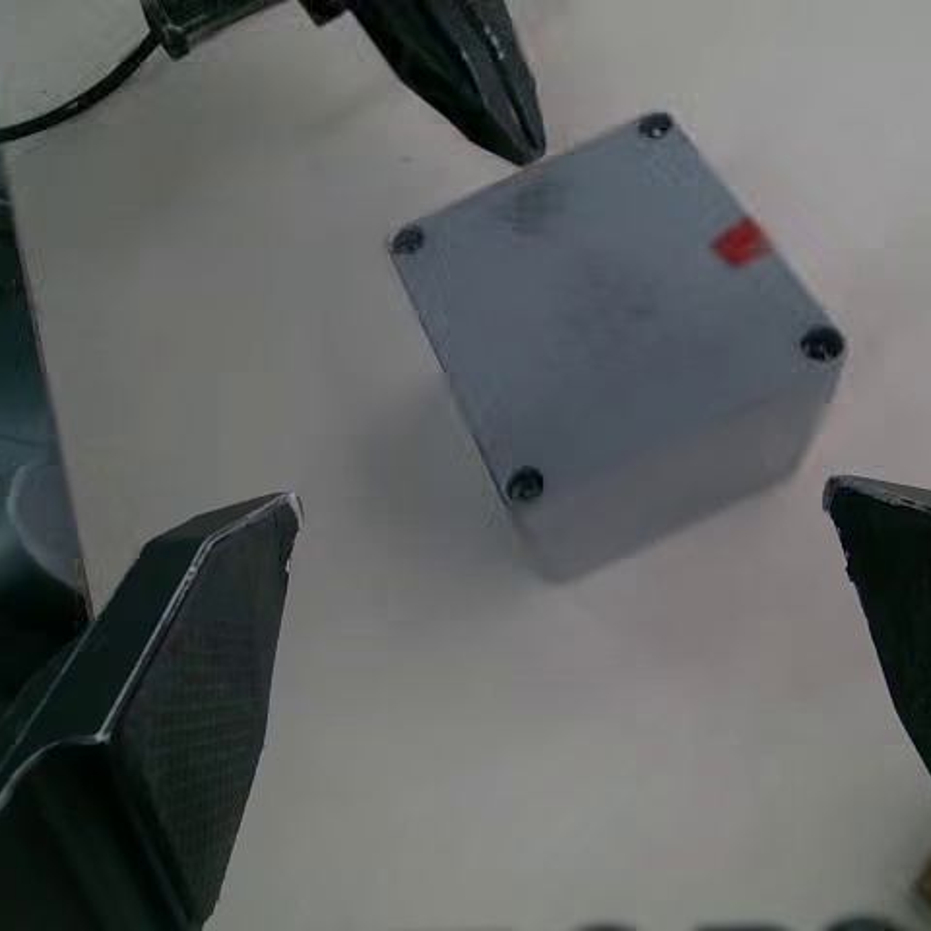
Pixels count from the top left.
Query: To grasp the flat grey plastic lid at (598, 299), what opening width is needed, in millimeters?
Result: Just about 72 mm.
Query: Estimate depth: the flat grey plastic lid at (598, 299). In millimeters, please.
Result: Around 154 mm.
